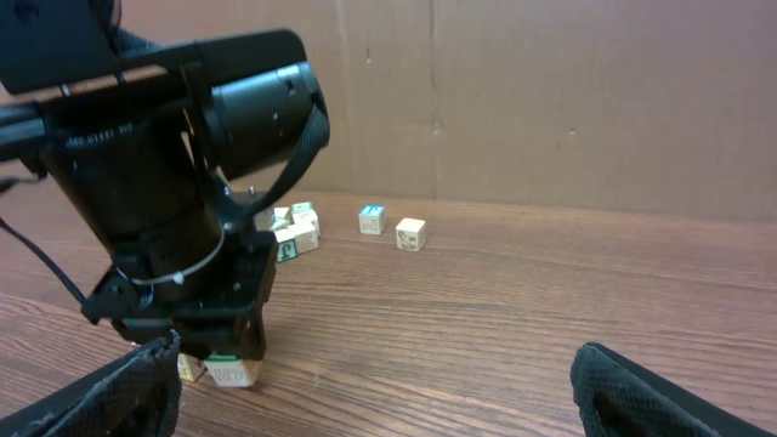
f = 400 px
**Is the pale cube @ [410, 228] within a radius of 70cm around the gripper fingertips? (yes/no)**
yes

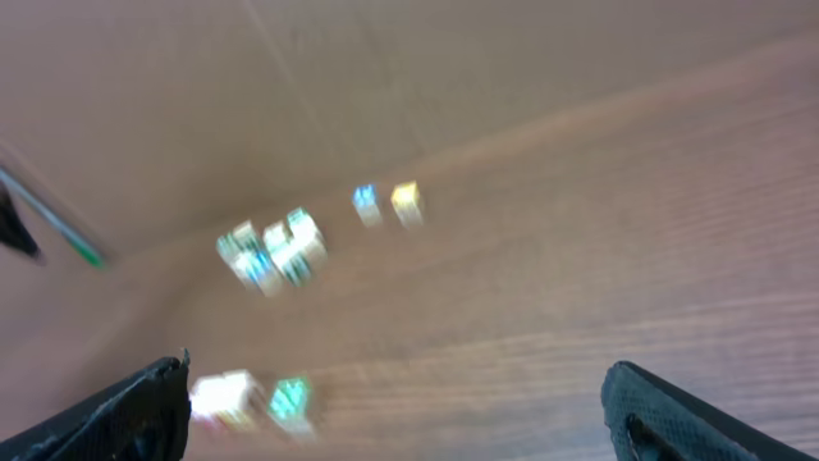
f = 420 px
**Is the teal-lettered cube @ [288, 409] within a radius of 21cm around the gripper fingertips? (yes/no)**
no

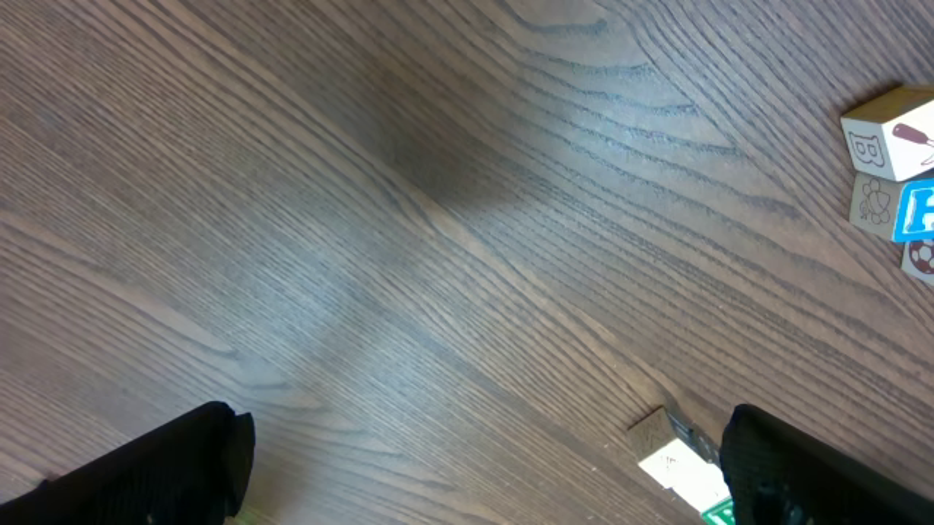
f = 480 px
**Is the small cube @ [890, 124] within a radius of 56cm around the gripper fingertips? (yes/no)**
yes

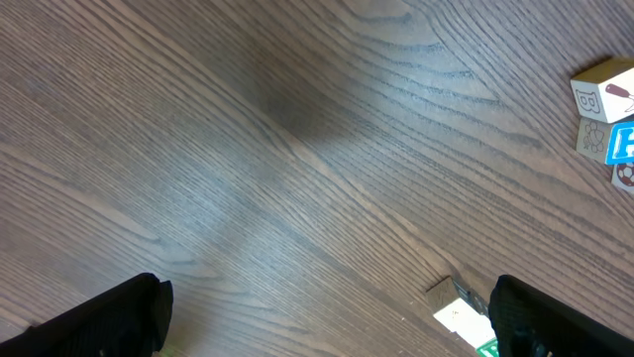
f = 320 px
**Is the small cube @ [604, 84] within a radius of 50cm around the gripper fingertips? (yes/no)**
yes

